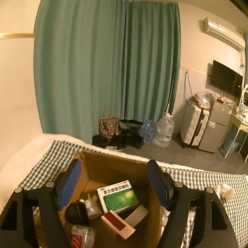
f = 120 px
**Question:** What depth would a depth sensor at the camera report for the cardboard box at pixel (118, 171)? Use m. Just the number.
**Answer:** 0.31

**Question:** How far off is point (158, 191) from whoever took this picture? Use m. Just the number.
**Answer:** 0.08

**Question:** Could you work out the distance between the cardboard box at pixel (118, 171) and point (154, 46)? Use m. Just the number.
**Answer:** 1.94

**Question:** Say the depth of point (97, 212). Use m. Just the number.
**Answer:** 0.24

